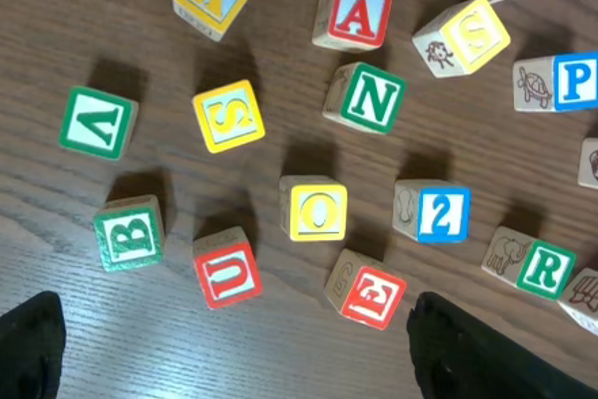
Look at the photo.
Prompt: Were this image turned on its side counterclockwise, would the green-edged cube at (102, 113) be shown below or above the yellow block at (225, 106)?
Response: Below

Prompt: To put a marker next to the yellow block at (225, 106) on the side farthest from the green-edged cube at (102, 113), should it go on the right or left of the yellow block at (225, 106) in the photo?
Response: Right

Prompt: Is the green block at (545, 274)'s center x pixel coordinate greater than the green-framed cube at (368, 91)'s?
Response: Yes

